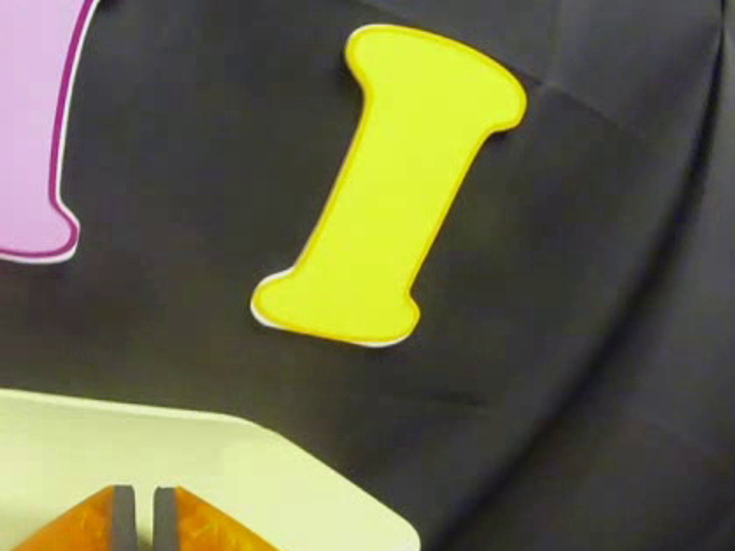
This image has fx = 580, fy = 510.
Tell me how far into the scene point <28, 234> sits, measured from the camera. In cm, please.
About 38.9 cm from the camera.

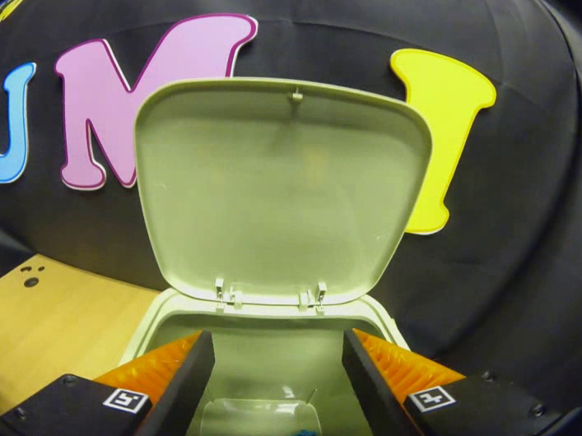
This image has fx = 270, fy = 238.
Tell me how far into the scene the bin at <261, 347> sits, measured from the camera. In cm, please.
About 27.2 cm from the camera.

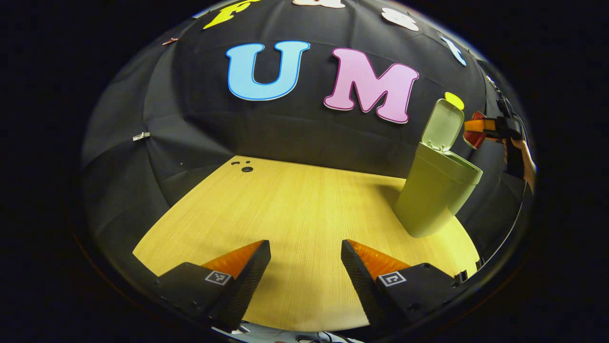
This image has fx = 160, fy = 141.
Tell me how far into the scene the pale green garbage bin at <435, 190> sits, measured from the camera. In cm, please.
About 28.0 cm from the camera.

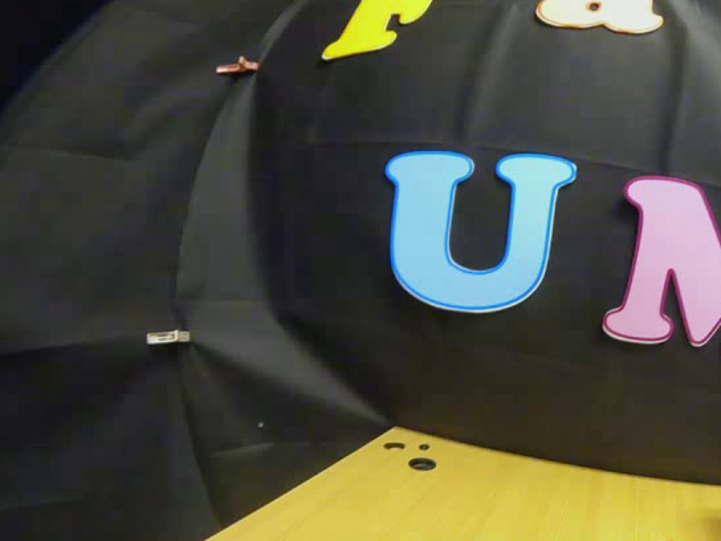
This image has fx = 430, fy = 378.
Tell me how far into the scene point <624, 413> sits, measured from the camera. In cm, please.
About 56.6 cm from the camera.

